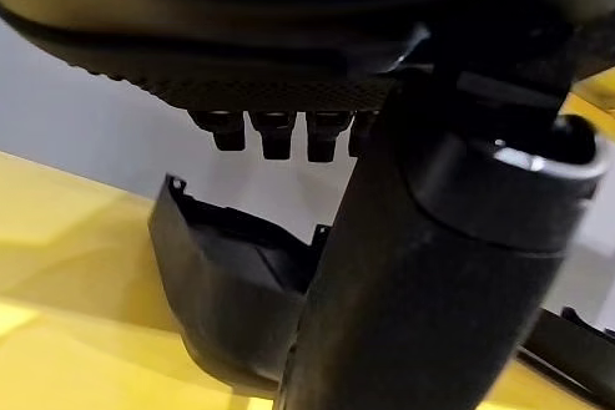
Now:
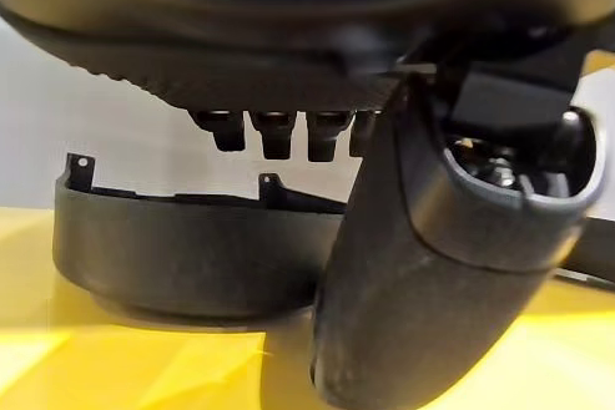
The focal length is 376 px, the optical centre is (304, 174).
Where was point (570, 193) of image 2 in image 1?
on the gripper
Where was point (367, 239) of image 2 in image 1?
on the gripper
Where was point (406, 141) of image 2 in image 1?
on the gripper
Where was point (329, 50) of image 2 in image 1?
on the gripper
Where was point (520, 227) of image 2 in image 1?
on the gripper
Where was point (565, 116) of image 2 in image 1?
on the gripper
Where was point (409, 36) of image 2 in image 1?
on the gripper
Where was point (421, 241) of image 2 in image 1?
on the gripper
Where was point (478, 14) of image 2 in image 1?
on the gripper
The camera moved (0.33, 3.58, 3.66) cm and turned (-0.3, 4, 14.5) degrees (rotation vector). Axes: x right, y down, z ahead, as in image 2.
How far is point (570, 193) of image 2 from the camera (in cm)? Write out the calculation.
Match in image 1: it moves with the camera, so can't triangulate
Estimated depth ≈ 5.5 cm
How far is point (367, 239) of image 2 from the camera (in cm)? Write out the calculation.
Match in image 1: it moves with the camera, so can't triangulate
Estimated depth ≈ 7.0 cm
